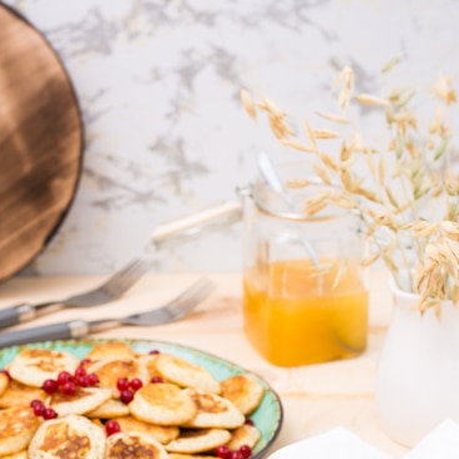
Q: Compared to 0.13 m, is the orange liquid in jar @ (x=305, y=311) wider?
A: no
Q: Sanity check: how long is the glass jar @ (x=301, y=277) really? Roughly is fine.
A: 0.14 m
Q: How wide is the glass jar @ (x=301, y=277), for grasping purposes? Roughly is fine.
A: 0.09 m
